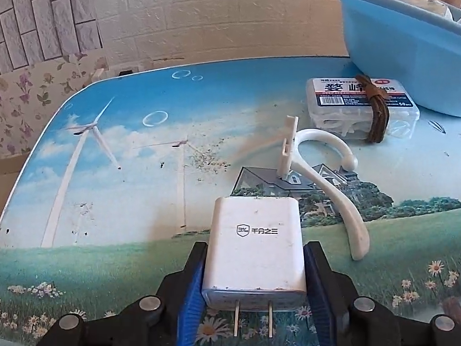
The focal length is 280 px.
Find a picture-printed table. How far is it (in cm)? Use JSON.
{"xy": [117, 193], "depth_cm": 15.8}
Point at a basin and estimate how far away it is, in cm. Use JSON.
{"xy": [427, 56], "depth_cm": 17.8}
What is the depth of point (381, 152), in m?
0.184
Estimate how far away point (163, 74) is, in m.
0.272
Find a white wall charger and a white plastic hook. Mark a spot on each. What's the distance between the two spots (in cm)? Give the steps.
White wall charger: at (256, 246), depth ≈ 10.7 cm
White plastic hook: at (345, 207), depth ≈ 14.1 cm
Difference in the image plane ≈ 4.8 cm
Depth difference = 14.1 - 10.7 = 3.4 cm
Straight-line distance = sqrt(difference in the image plane^2 + depth difference^2) = sqrt(4.8^2 + 3.4^2) = 5.9 cm
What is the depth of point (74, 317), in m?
0.063
